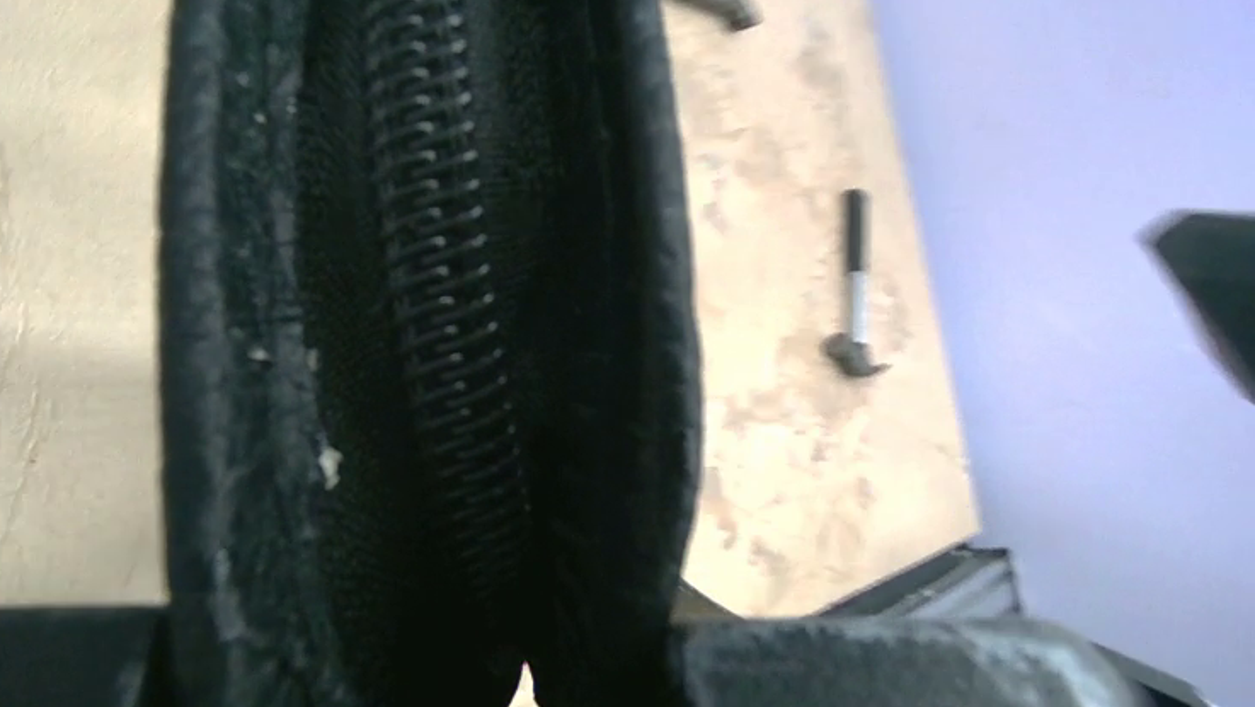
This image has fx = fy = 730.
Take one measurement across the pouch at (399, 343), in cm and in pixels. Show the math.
Physical size ~ 4.0 cm
Edge pixels: (162, 343), (697, 343)
Size in the image = 697 - 162 = 535 px
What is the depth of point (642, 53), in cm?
6.0
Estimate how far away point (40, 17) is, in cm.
21.6
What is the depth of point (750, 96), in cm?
52.1
